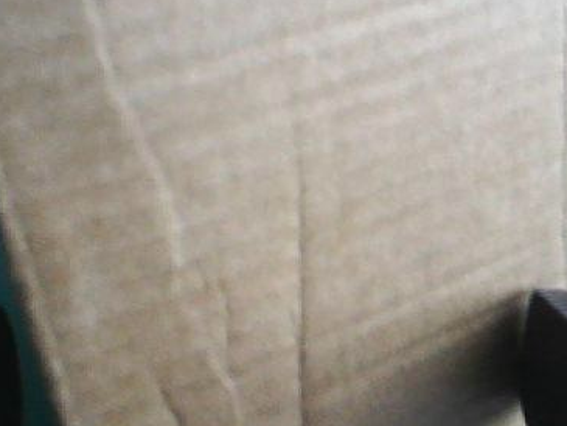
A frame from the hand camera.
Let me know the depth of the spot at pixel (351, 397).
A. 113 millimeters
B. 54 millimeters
A

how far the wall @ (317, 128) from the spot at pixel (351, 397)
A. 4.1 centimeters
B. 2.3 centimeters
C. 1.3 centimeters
A

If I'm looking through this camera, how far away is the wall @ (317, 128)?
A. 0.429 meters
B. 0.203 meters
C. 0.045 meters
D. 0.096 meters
D

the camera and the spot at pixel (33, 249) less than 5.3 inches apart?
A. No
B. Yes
B

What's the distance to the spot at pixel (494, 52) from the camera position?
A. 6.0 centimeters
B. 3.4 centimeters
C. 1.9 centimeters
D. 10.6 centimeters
D

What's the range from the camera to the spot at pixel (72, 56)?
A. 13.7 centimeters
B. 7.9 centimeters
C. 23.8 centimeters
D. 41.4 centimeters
B

